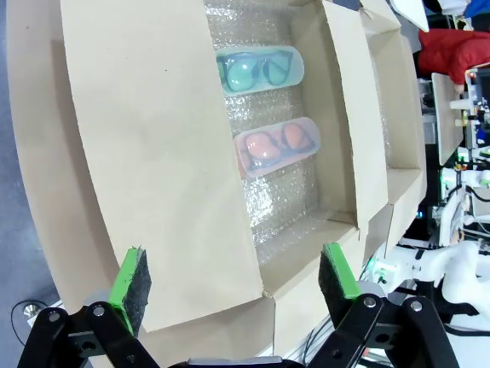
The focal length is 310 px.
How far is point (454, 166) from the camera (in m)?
1.893
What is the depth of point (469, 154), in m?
2.194
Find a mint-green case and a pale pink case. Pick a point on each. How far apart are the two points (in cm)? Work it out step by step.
Mint-green case: pixel (260, 70), depth ≈ 37.3 cm
Pale pink case: pixel (277, 147), depth ≈ 40.0 cm
Gap in the image plane ≈ 9.8 cm
Depth gap = 40.0 − 37.3 = 2.7 cm
Straight-line distance = √(gap in the image plane² + depth gap²) = √(9.8² + 2.7²) = 10.2 cm
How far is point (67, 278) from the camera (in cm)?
27.2
